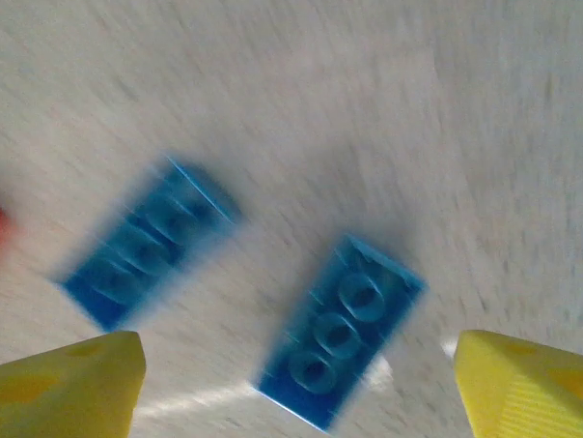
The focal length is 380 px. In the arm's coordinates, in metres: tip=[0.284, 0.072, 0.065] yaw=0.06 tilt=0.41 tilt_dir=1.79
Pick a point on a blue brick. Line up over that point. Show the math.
Blue brick: pixel (363, 295)
Spot straight below the gripper: (306, 303)
Error right in the image ≈ 0.020 m
Error up in the image ≈ 0.004 m
Image right, in the arm's axes = (cos(yaw), sin(yaw)) = (cos(0.06), sin(0.06)) = (0.998, 0.060)
Image up, in the arm's axes = (-sin(yaw), cos(yaw)) = (-0.060, 0.998)
Move = error right * image right + error up * image up = 0.020 * (0.998, 0.060) + 0.004 * (-0.060, 0.998) = (0.020, 0.005) m
New position = tip + move = (0.284, 0.072) + (0.020, 0.005) = (0.304, 0.077) m
Distance to move = sqrt(0.020^2 + 0.005^2) = 0.021 m
Lined up before moving (within 0.02 m)? 0.021 >= 0.02, so no
